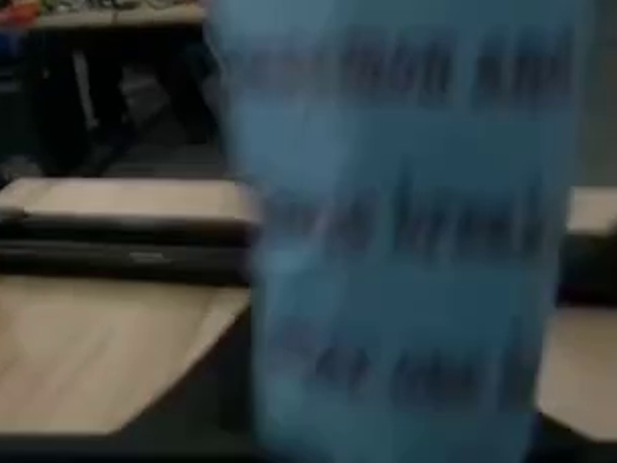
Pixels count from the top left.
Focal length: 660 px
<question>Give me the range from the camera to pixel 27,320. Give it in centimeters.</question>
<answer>46.1 cm.</answer>
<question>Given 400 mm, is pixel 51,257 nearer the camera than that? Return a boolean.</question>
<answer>False</answer>
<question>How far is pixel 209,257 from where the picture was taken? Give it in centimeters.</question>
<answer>49.8 cm.</answer>
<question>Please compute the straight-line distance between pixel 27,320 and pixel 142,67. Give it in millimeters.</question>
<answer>2749 mm.</answer>
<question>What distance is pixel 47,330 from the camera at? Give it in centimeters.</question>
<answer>44.8 cm.</answer>
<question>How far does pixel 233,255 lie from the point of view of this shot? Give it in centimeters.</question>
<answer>50.1 cm.</answer>
